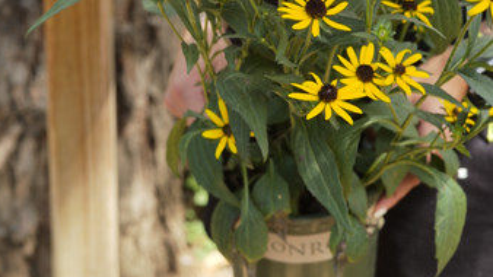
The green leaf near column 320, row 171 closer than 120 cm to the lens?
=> No.
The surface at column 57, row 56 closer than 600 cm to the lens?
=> Yes.
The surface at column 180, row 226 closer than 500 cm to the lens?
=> Yes.
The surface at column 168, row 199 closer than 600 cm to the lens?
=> Yes.
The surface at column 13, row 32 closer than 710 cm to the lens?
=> Yes.
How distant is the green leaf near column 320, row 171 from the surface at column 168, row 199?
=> They're about 1534 mm apart.
